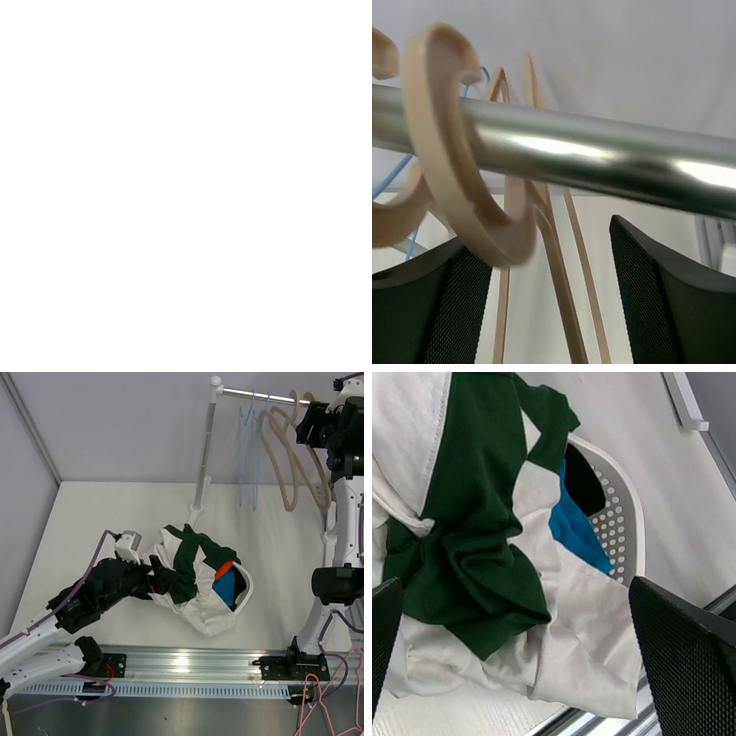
distance from fingertips to the shirt at (466, 547)?
4.1 in
What distance along the pointing axis separates the jaws from the basket at (625, 512)?
8.1 in
Lateral offset direction of the basket at (625, 512) relative to the TCP: left or right?
right
